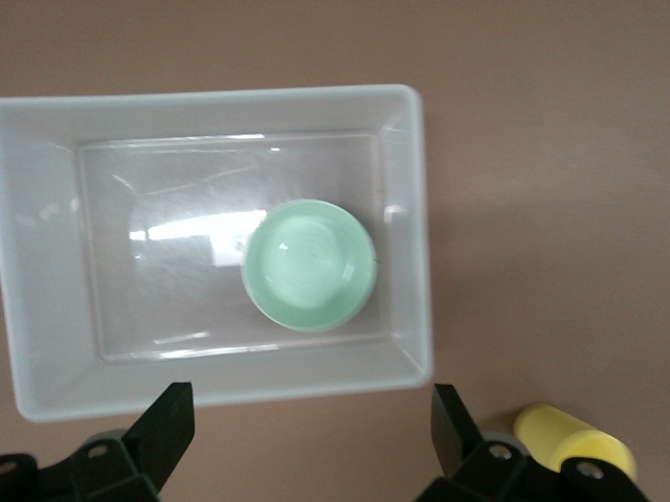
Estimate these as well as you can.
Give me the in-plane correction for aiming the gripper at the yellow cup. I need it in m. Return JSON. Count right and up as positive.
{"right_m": 0.216, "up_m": -0.130}
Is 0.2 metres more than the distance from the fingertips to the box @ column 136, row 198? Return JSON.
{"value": false}
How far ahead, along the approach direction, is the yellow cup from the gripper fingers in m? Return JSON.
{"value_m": 0.214}
